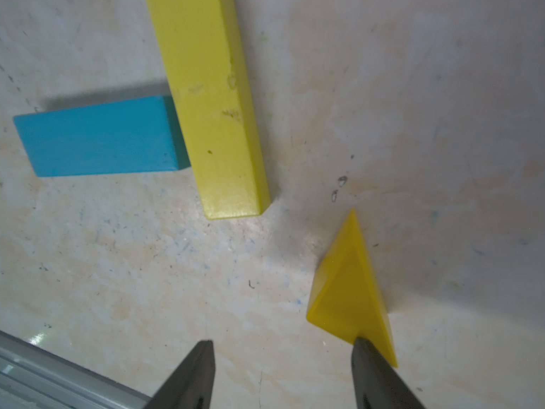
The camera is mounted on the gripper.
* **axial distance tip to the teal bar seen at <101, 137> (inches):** 1.8
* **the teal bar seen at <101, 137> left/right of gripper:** left
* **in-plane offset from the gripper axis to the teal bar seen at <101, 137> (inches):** left: 3.3 and up: 2.7
